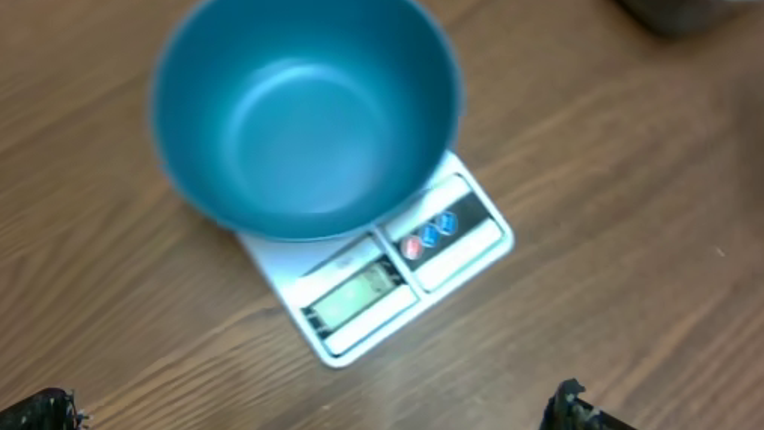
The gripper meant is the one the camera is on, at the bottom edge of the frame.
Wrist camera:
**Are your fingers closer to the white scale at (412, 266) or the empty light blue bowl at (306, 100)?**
the white scale

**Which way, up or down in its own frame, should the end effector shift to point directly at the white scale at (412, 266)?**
down

